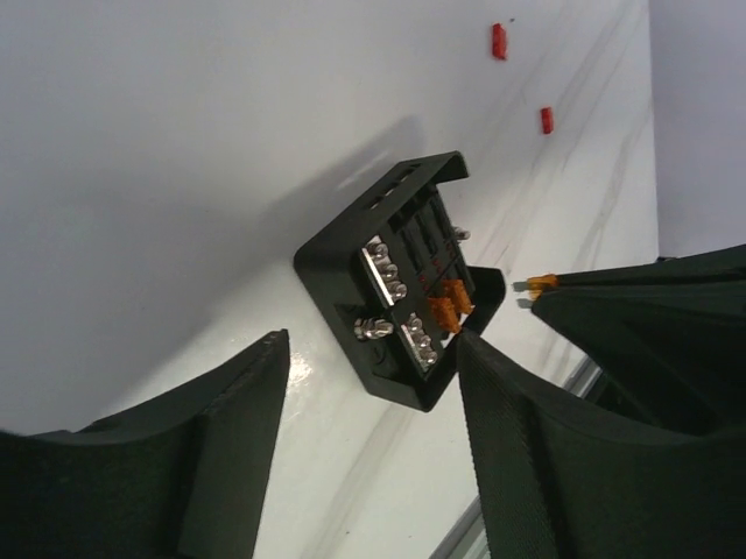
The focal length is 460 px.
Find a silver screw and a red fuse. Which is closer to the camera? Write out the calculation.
Silver screw: pixel (371, 328), depth ≈ 19.0 cm
Red fuse: pixel (498, 32), depth ≈ 28.3 cm
Depths: 19.0 < 28.3
Answer: silver screw
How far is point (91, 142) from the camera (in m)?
0.131
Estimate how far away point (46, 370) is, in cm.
12.6
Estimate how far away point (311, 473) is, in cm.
19.7
